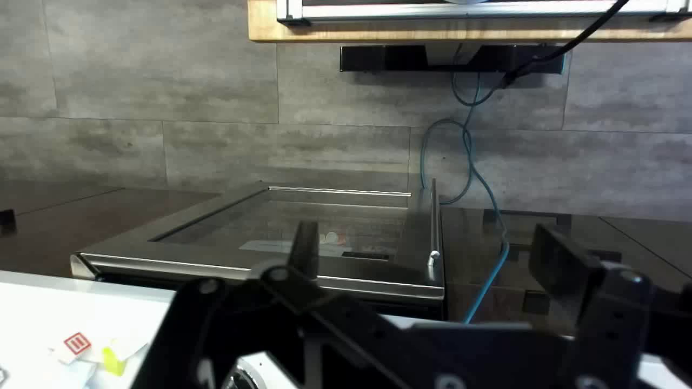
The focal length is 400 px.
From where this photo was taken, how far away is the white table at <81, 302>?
Approximately 61.1 centimeters.
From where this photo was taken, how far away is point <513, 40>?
Approximately 52.5 centimeters.
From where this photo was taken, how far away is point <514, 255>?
Approximately 80.9 centimeters.
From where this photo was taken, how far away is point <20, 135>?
Approximately 161.7 centimeters.
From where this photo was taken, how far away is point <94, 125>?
Approximately 153.7 centimeters.
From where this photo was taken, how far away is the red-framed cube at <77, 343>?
Approximately 60.5 centimeters.
